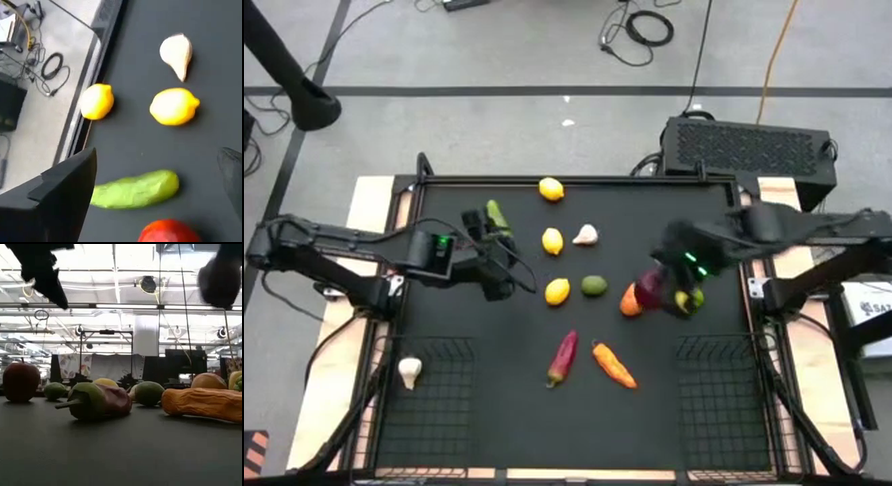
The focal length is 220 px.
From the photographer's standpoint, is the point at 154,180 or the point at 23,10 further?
the point at 23,10

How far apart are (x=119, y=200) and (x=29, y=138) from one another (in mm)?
2033

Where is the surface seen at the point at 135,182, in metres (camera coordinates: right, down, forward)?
(0.021, 0.087, 0.302)

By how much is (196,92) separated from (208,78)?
0.027 metres

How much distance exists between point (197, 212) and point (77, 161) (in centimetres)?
24.6

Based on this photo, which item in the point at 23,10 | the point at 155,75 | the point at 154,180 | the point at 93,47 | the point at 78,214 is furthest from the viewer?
the point at 23,10

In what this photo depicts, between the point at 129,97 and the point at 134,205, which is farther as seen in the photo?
the point at 129,97

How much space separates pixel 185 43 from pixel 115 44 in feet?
0.589

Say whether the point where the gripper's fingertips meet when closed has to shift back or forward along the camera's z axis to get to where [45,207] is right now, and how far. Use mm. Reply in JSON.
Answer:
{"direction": "back", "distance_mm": 45}

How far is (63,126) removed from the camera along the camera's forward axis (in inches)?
74.10

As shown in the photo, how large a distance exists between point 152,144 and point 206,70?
140 mm

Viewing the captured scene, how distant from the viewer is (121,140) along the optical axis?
0.384m

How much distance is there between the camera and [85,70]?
1.898 metres

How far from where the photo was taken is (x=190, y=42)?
1.160 ft

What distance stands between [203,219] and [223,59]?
228mm

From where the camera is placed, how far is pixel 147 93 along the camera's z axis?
379mm

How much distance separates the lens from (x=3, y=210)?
48 mm

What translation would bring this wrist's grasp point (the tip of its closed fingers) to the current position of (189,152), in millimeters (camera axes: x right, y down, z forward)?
(80, 26, 199)

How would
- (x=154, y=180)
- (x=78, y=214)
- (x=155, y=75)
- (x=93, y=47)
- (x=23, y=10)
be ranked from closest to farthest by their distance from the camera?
(x=78, y=214) < (x=154, y=180) < (x=155, y=75) < (x=93, y=47) < (x=23, y=10)

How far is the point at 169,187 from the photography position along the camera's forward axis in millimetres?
277

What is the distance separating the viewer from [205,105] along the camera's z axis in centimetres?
31.1

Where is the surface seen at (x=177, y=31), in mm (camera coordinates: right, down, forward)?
(100, -156, 374)

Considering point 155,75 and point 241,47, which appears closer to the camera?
point 241,47

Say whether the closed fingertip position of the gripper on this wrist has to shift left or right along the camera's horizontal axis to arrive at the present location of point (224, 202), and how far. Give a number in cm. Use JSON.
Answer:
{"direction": "right", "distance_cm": 11.2}

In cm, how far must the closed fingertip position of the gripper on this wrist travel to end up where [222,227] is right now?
21.4

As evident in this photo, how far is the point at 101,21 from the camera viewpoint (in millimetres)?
986

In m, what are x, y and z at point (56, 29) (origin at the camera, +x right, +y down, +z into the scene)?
(-0.688, -0.981, 2.386)
